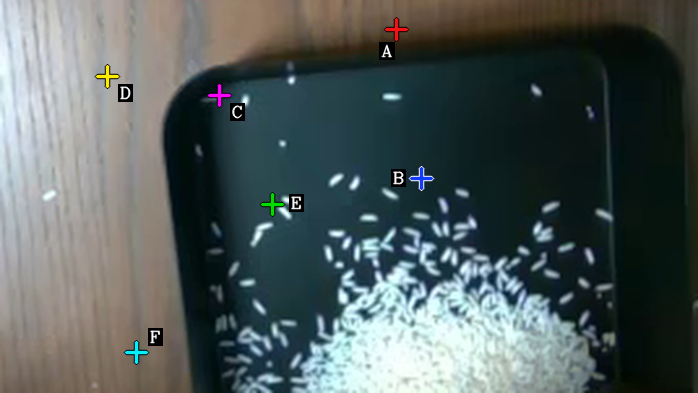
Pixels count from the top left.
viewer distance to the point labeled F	14 inches
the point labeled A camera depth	14 inches
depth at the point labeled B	14 inches
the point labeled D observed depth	13 inches
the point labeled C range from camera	13 inches
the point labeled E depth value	14 inches
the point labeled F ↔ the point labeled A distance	7 inches
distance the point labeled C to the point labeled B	3 inches
